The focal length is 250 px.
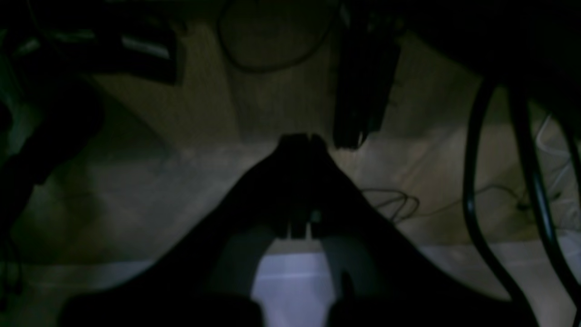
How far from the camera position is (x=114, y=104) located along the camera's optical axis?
66.5cm

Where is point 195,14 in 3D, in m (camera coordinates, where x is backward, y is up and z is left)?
(-0.530, 0.328, 0.215)

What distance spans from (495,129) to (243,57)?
824 mm

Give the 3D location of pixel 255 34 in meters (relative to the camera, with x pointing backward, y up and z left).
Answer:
(-0.561, 0.299, 0.091)

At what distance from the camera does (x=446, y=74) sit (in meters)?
0.659

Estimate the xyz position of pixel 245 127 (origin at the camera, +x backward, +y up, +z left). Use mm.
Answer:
(-724, 114, 147)

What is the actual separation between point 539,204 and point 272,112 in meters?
0.624

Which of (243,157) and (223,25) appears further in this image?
(243,157)

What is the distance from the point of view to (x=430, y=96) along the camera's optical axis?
0.701m

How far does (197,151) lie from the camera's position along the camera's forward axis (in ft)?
2.538

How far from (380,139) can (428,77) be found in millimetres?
217

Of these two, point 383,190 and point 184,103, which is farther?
point 383,190

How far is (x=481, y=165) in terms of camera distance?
910 millimetres

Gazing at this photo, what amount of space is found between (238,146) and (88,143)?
17.95 inches

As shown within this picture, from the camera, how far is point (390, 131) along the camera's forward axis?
0.772 meters

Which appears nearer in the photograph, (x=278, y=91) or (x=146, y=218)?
(x=278, y=91)

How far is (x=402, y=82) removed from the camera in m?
0.666

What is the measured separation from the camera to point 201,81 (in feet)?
2.068

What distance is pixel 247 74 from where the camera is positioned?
62.0 cm

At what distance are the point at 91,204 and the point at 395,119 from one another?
112.2cm

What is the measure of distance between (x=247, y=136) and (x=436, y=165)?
0.670 meters
